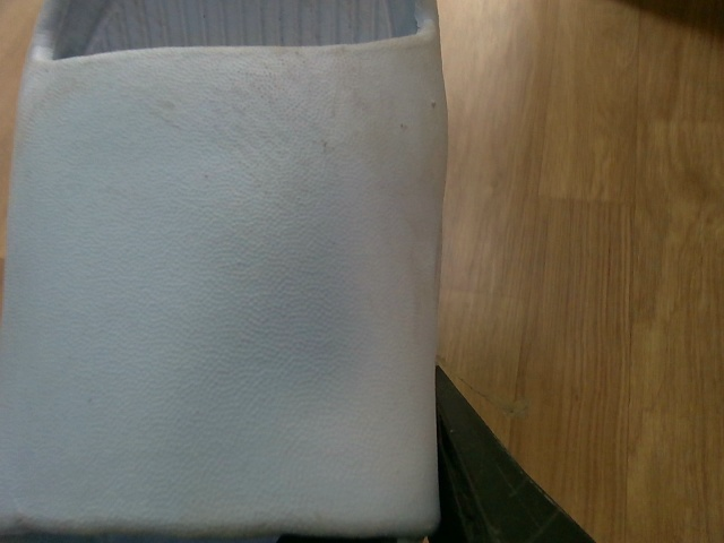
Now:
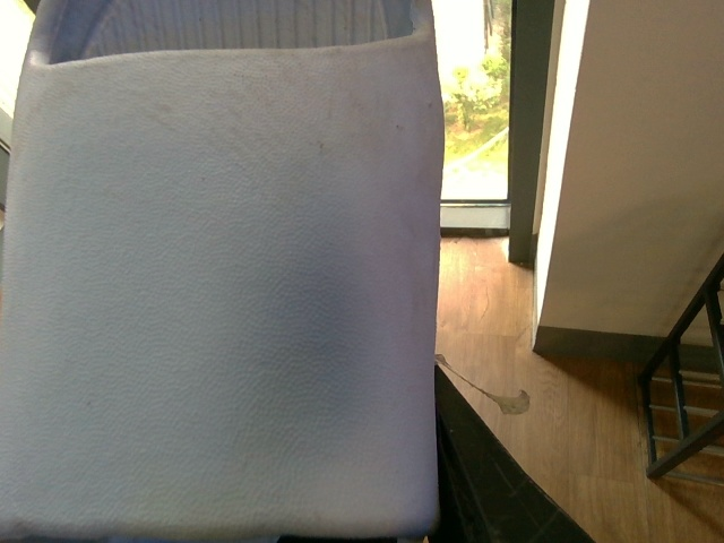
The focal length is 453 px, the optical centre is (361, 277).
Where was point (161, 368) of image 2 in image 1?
moved
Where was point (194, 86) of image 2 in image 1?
moved
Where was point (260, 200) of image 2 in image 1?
moved
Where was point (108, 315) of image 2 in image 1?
moved
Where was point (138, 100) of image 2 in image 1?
moved
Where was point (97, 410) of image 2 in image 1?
moved
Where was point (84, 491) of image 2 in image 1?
moved
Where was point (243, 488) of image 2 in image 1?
moved
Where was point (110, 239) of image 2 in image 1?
moved
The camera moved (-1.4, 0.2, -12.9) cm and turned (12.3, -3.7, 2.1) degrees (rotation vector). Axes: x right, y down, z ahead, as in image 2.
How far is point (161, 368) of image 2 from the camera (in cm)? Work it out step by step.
Same point in image 1: it moved, so can't triangulate
Depth by eye: about 6.3 cm
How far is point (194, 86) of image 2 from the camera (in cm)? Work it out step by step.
Same point in image 1: it moved, so can't triangulate
Depth by eye: about 6.5 cm
